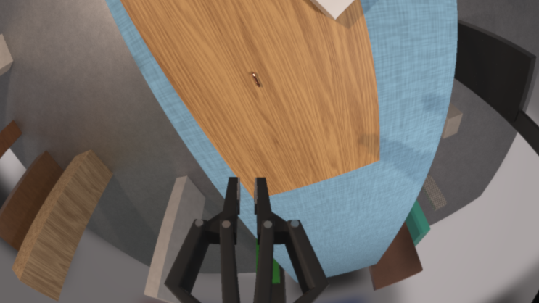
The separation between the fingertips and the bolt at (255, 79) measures 176 millimeters.
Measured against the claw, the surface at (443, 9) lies right.
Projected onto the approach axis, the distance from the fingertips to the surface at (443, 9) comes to 171 millimeters.
